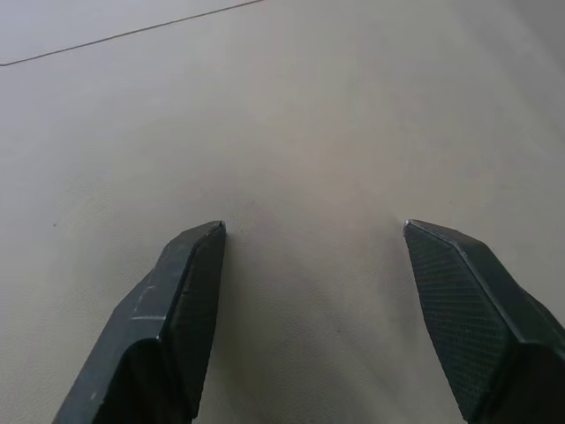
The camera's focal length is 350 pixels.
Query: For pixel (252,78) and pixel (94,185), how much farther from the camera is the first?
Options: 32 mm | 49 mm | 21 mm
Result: 21 mm
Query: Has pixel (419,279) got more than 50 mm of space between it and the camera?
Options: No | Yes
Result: Yes
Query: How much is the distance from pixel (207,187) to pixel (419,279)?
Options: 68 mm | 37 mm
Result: 68 mm
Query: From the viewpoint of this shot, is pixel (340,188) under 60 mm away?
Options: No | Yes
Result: No
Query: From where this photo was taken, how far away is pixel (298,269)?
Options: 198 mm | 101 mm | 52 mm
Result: 101 mm
